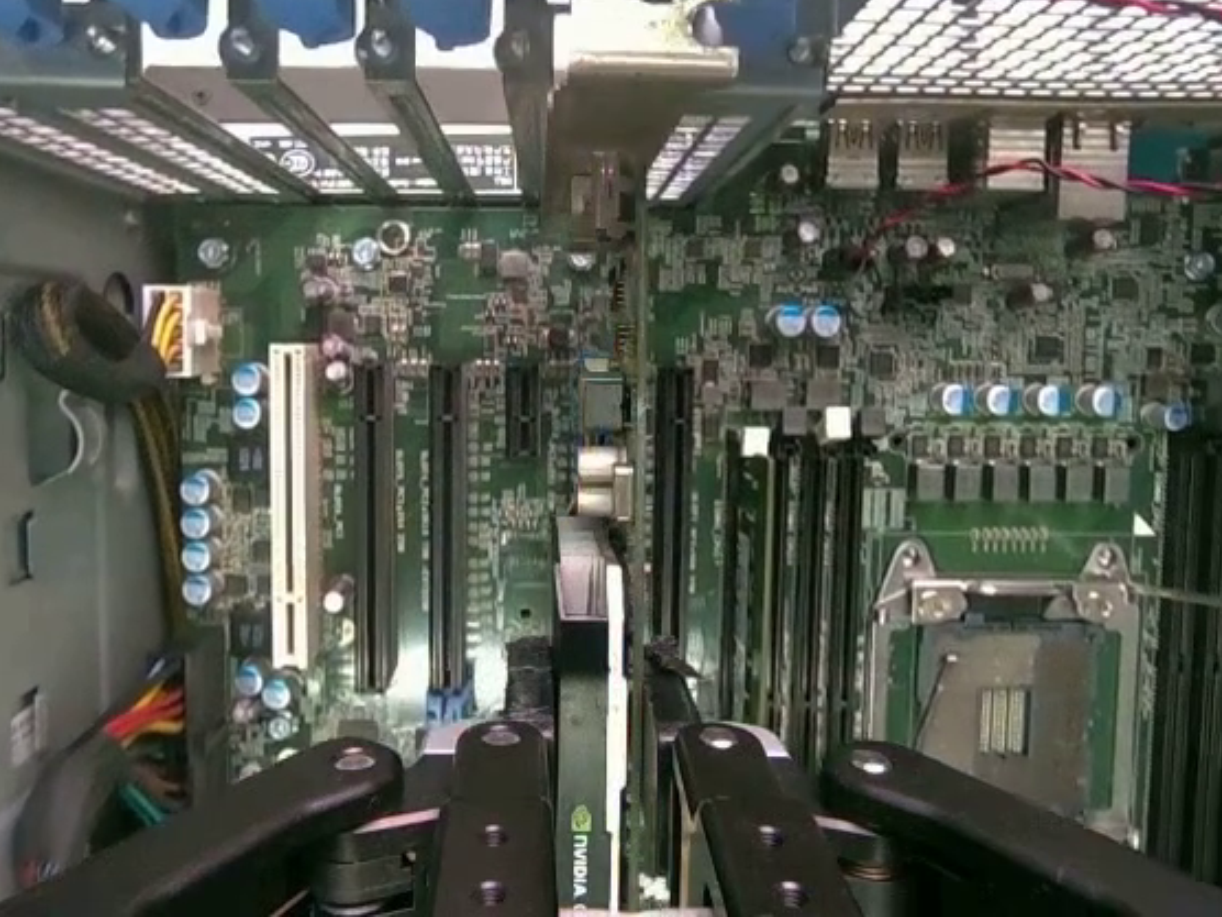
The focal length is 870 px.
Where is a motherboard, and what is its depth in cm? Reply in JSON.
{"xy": [880, 427], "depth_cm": 21.9}
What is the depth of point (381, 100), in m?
0.140
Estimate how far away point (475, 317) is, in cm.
23.7
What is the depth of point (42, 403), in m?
0.187
